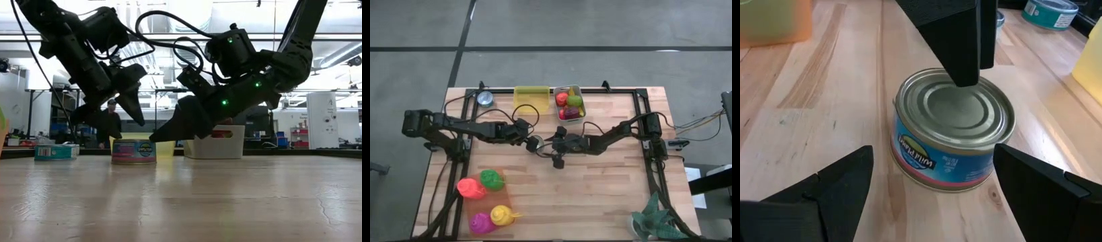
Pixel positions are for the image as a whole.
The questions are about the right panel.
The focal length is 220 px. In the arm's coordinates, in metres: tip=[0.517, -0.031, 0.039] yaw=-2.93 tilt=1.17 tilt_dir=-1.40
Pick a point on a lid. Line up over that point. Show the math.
Lid: pixel (962, 107)
Going straight down, the gripper lands at: (928, 200)
Offset right in the picture ~ 0.018 m
Offset up in the picture ~ 0.041 m
Picture right, in the arm's axes = (cos(yaw), sin(yaw)) = (cos(-2.93), sin(-2.93)) = (-0.978, -0.210)
Picture up, in the arm's axes = (-sin(yaw), cos(yaw)) = (0.210, -0.978)
Move = offset right * picture right + offset up * picture up = 0.018 * (-0.978, -0.210) + 0.041 * (0.210, -0.978) = (-0.009, -0.044) m
New position = tip + move = (0.517, -0.031) + (-0.009, -0.044) = (0.508, -0.075) m
Length of the move = sqrt((-0.009)**2 + (-0.044)**2) = 0.045 m
Lined up already (within 0.02 m)? 0.045 >= 0.02, so no
